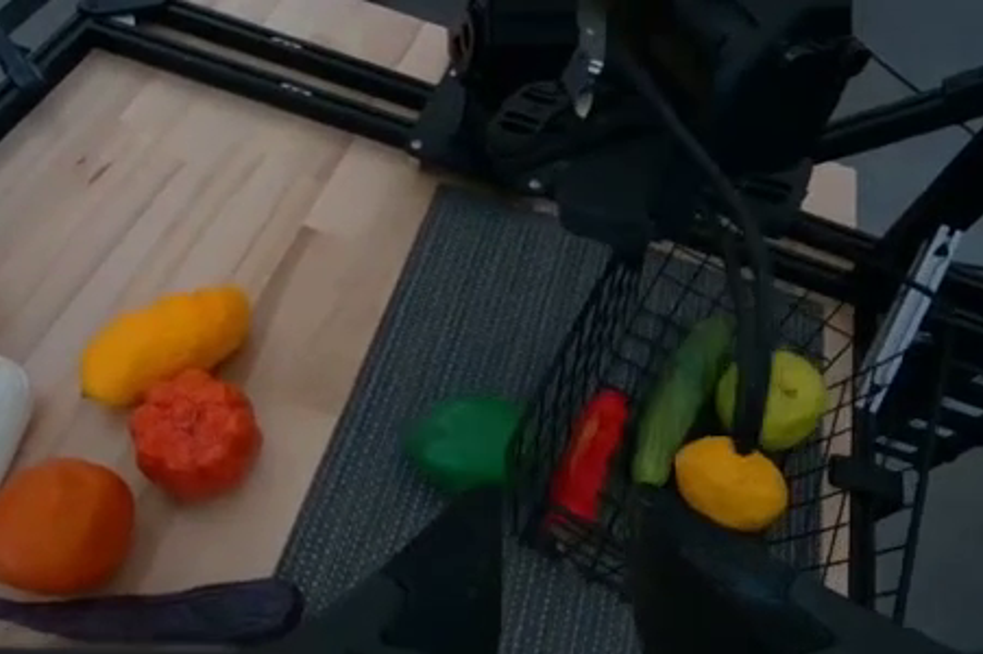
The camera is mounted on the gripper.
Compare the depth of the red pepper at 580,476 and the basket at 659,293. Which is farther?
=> the basket
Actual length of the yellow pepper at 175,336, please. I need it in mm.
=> 114 mm
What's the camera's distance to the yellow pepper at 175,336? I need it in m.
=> 0.451 m
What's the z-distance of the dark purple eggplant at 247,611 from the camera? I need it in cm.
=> 39.0 cm
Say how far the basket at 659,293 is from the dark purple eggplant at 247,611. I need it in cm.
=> 40.3 cm
